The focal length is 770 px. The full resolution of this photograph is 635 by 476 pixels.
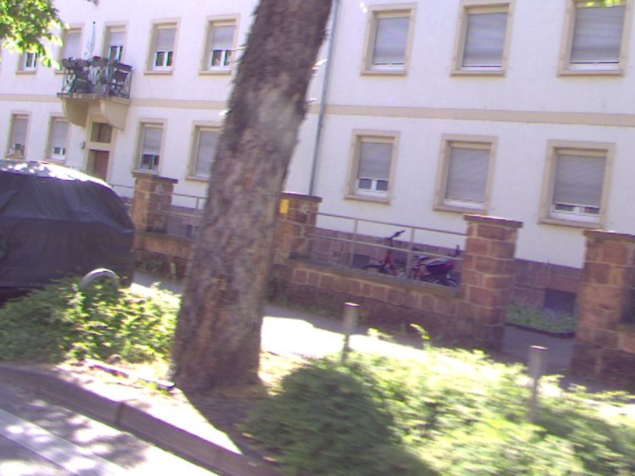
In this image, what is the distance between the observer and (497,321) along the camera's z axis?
30.7 feet

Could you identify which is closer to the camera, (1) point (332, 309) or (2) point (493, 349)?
(2) point (493, 349)

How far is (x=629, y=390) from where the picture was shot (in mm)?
7831

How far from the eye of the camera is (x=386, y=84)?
60.8ft

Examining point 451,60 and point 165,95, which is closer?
point 451,60

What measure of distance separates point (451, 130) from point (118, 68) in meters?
12.6

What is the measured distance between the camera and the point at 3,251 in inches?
314

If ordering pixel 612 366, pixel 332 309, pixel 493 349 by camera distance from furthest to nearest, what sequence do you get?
pixel 332 309 → pixel 493 349 → pixel 612 366

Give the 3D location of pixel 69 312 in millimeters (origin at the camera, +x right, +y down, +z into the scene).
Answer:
(-2140, 631, 7338)

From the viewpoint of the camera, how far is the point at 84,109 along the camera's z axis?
27.4 metres

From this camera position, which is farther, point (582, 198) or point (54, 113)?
point (54, 113)

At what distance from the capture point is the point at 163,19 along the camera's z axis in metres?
24.9

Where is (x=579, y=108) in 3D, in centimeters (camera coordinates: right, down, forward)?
(530, -256, 1495)

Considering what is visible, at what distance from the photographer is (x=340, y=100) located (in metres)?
19.5

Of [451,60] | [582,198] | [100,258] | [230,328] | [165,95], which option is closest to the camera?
[230,328]

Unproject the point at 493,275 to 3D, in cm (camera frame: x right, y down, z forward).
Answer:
(217, 44, 928)

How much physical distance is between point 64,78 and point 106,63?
13.2 ft

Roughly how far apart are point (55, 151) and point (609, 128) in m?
20.9

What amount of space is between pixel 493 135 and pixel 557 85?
1754 millimetres

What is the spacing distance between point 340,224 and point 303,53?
13386 millimetres

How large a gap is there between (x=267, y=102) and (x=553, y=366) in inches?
192

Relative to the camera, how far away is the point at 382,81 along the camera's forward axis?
18671 millimetres

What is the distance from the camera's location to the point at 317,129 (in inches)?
788
